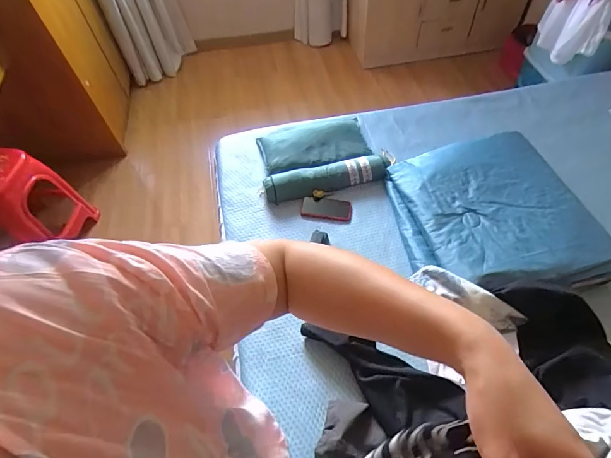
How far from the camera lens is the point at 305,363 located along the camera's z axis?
0.933 meters

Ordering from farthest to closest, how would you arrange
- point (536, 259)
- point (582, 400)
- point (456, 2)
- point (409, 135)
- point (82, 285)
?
point (456, 2) → point (409, 135) → point (536, 259) → point (582, 400) → point (82, 285)

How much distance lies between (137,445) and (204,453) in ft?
0.194

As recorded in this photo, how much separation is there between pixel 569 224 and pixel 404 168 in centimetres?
50.8

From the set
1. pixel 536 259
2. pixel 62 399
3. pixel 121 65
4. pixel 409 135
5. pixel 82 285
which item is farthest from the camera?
pixel 121 65

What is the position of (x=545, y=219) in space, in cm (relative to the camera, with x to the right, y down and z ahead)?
(70.4, -2.7, 100.4)

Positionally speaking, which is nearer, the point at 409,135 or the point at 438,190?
the point at 438,190

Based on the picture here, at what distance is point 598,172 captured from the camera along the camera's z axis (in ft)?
4.253

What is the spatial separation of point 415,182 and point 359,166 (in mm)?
214

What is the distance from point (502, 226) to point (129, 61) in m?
2.491

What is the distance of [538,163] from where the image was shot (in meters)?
1.099

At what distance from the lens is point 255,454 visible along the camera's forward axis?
0.311 metres

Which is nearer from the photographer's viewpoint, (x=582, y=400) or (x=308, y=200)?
(x=582, y=400)

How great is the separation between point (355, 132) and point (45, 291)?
125.3 centimetres

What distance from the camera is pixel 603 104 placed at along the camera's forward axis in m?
1.340

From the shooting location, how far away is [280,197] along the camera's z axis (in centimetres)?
123.4

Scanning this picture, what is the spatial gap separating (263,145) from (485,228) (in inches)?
31.78

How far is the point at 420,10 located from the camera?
7.257ft

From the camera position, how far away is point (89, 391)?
8.57 inches

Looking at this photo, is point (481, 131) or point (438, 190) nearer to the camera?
point (438, 190)

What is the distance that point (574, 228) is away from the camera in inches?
38.22

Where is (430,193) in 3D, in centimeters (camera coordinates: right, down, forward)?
(39.4, -11.2, 110.2)

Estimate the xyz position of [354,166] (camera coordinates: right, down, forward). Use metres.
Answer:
(0.177, -0.221, 1.259)
